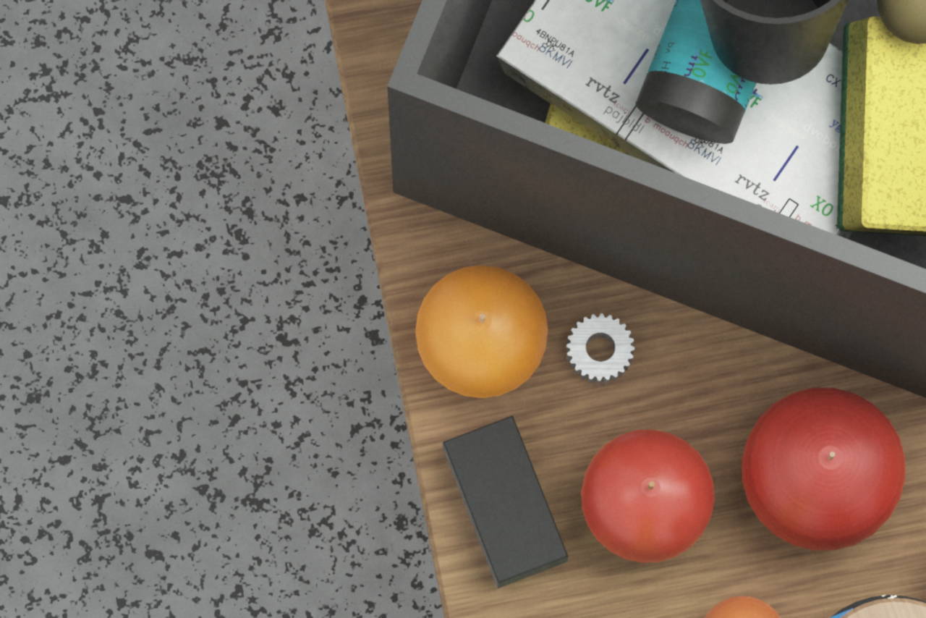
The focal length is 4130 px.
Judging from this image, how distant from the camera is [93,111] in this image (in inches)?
116.65

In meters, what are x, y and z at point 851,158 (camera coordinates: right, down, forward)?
(0.181, -0.070, 1.930)

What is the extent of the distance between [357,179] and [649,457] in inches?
40.12

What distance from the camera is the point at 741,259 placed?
188.8 cm

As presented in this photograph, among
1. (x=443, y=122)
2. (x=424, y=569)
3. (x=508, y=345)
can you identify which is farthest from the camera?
(x=424, y=569)

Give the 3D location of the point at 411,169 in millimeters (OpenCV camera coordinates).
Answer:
(-25, -67, 1976)

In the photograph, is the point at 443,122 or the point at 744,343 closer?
the point at 443,122

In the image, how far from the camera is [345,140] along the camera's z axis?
2.960 m

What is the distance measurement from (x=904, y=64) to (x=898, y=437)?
0.184m

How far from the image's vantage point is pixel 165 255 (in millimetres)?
2944

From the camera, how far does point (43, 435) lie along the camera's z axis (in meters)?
2.919

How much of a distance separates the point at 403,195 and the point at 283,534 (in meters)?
0.897

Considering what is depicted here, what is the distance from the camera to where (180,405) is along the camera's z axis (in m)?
2.924

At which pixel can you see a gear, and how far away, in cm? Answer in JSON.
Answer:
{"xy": [608, 333], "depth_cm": 201.7}

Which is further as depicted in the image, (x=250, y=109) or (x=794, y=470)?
(x=250, y=109)

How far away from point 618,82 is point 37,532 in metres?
1.034

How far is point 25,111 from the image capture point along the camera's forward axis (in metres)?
2.963

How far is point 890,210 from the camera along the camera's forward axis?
1.917 meters
